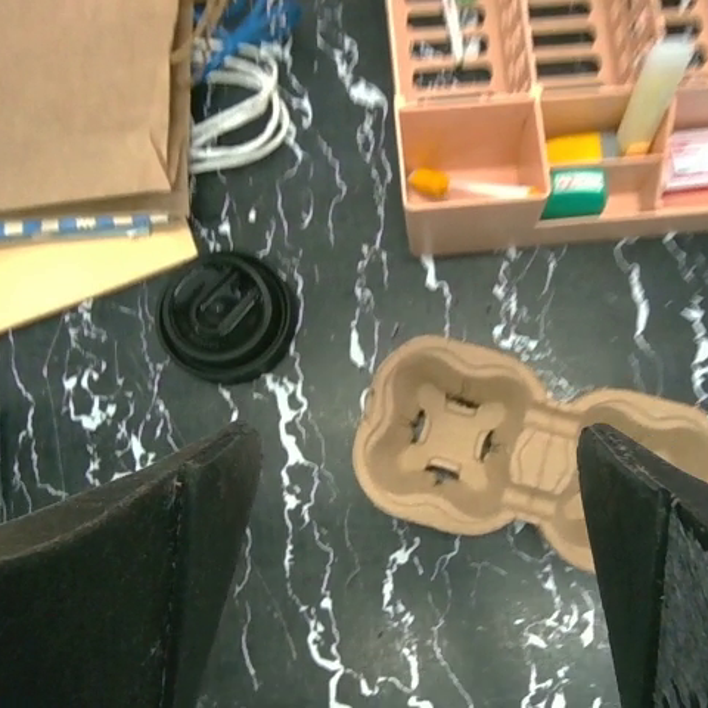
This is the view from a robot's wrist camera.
[request] the brown pulp cup carrier at (466, 435) less than 50 centimetres from the end effector fingertips
Write 1 for yes and 0 for no.
[reply] 1
[request] Where is the black lid left-right relative to the gripper fingers, and how far (centimetres)? Tell me briefly.
[reply] It comes to 13.0 centimetres left.
[request] How far ahead of the fingertips, along the gripper's axis, is the black lid (centimetres)? Tell me briefly.
[reply] Around 20.3 centimetres to go.
